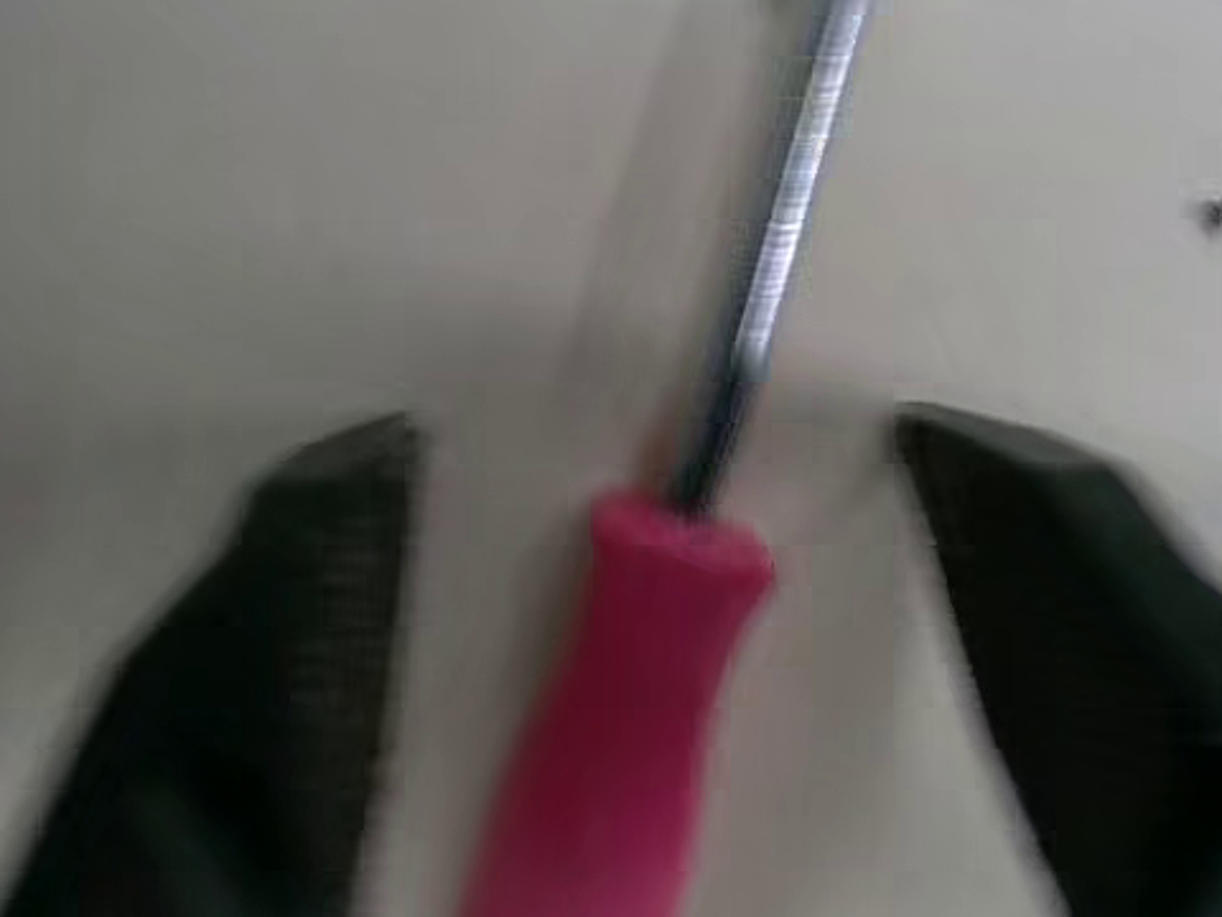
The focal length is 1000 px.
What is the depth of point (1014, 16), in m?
0.09
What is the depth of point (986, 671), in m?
0.09
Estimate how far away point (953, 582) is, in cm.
9.5
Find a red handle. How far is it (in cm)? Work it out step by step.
Location: (586, 852)
Edge pixels: (533, 720), (701, 772)
Apparent size = √((701 - 533)² + (772 - 720)²) = 176 px
Real size ≈ 1.7 cm
Depth = focal length · real size / apparent size = 1000 · 1.7 / 176 = 9.7 cm
